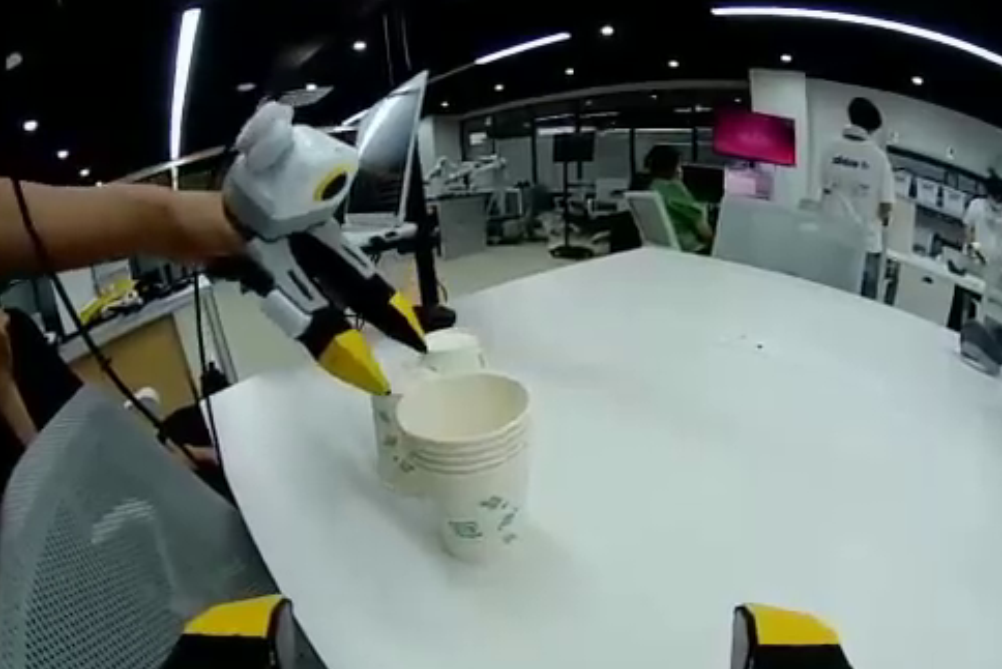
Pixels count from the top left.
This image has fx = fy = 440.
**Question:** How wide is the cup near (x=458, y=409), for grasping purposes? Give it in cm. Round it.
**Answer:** I'd say 6 cm.

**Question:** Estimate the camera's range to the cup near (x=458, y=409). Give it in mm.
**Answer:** About 266 mm.

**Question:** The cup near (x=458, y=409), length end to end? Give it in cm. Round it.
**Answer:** Maybe 11 cm.

